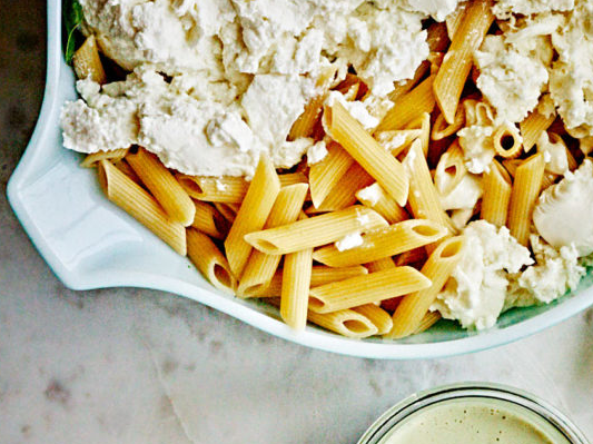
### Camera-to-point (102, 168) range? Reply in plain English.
Looking through the camera, point (102, 168) is about 44.7cm away.

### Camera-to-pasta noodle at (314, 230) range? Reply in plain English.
Looking through the camera, the pasta noodle at (314, 230) is about 44.6cm away.

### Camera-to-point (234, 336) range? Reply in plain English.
Looking through the camera, point (234, 336) is about 51.3cm away.

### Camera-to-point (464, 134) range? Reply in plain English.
Looking through the camera, point (464, 134) is about 44.6cm away.

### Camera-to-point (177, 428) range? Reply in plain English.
Looking through the camera, point (177, 428) is about 51.6cm away.

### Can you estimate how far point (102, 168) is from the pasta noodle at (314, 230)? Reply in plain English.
The estimated distance from point (102, 168) to the pasta noodle at (314, 230) is 8.0cm.

